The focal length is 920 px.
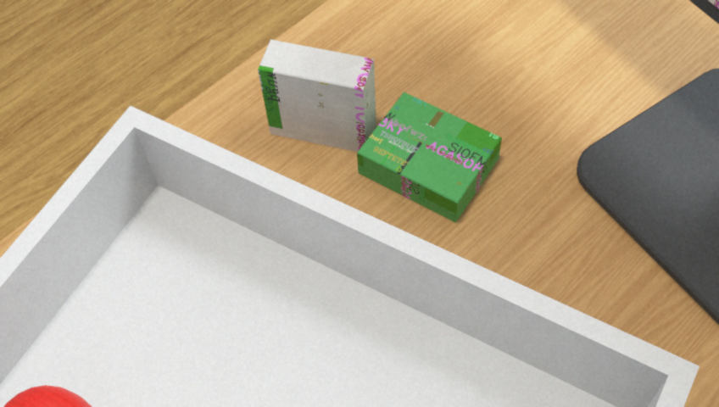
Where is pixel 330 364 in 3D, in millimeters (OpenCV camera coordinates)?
(-19, 105, 606)

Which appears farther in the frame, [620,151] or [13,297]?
[620,151]

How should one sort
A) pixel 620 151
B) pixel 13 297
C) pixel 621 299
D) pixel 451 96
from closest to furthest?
pixel 13 297 → pixel 621 299 → pixel 620 151 → pixel 451 96

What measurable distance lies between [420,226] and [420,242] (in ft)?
0.31

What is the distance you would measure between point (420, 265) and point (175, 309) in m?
0.18

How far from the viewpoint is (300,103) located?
66.6 centimetres

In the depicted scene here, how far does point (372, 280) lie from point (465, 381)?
0.298 feet

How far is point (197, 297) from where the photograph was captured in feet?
2.09

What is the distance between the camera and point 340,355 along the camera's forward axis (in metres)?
0.61

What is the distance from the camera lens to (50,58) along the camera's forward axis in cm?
190.7

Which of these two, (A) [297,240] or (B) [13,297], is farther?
(A) [297,240]

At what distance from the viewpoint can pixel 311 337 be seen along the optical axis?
0.62 meters

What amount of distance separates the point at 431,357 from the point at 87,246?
0.25 meters

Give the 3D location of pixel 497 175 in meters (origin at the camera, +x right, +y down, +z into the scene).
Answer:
(0.102, -0.021, 0.684)

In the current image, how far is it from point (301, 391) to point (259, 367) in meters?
0.03

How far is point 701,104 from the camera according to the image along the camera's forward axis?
0.70 meters

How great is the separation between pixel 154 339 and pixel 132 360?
20mm

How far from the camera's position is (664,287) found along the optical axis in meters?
0.63

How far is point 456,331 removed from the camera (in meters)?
0.61

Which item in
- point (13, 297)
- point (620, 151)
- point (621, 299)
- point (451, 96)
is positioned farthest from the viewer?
point (451, 96)

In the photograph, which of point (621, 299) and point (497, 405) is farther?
point (621, 299)

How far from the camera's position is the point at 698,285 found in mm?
619

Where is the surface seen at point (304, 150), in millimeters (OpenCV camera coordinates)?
(-42, -40, 702)
